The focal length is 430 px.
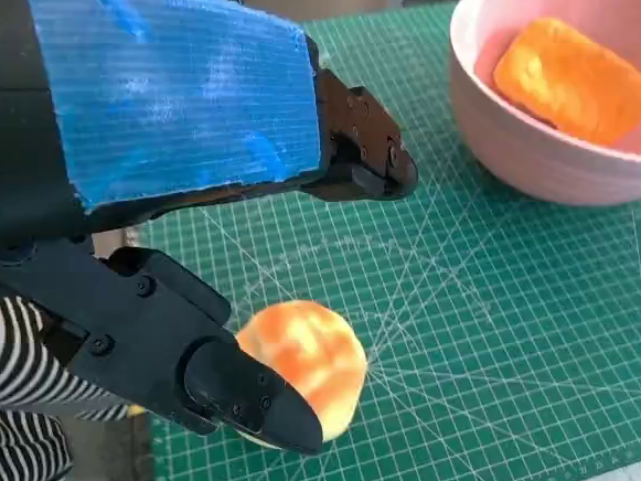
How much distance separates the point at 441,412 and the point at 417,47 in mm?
332

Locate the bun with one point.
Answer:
(303, 364)

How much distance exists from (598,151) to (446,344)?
0.134 m

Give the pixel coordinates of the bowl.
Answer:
[552, 155]

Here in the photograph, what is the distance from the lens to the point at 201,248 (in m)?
0.294

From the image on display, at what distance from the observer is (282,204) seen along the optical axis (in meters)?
0.314

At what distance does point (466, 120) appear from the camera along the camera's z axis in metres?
0.277

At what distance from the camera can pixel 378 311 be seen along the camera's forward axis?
0.273 m

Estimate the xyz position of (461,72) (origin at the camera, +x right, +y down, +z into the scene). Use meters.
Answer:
(0.086, -0.102, 0.261)

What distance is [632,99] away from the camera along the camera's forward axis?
0.300 metres

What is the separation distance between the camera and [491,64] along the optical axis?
337 mm

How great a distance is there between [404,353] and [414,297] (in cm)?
3.8

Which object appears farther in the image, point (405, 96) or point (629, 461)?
point (405, 96)

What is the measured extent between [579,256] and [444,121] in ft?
0.489

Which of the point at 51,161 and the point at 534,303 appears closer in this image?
the point at 51,161

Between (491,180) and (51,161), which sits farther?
(491,180)

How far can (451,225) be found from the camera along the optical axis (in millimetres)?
309

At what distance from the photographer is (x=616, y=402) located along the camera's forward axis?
0.247m

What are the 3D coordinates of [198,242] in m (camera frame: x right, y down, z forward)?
(-0.084, 0.001, 0.297)
